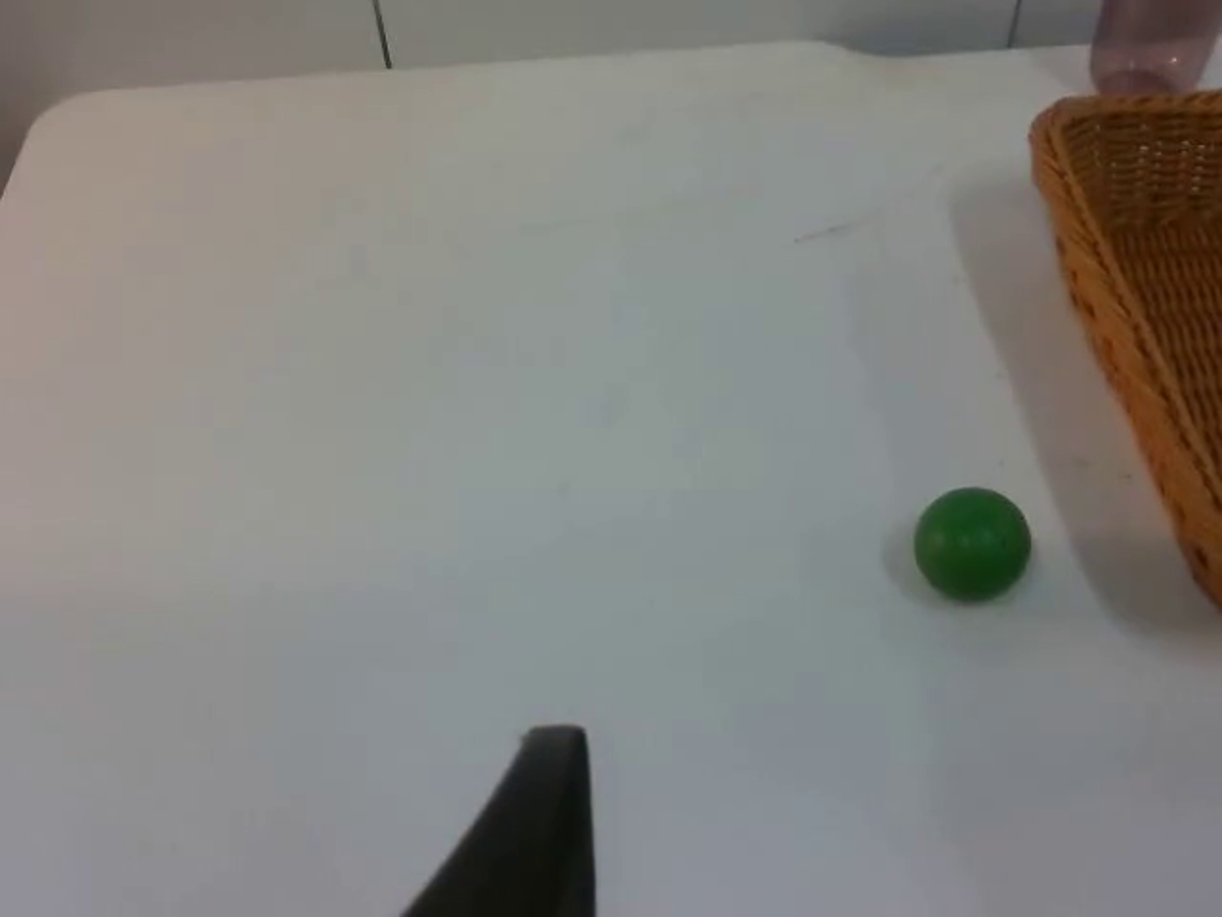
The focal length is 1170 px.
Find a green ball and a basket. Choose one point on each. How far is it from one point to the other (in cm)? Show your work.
Green ball: at (974, 535), depth ~ 44.8 cm
Basket: at (1127, 167), depth ~ 59.4 cm
Difference in the image plane ~ 21.5 cm
Depth difference = 59.4 - 44.8 = 14.6 cm
Total distance = sqrt(difference in the image plane**2 + depth difference**2) = sqrt(21.5**2 + 14.6**2) = 26.0 cm
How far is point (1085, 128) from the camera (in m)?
0.580
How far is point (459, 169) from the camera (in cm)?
67.4
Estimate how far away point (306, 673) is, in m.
0.455
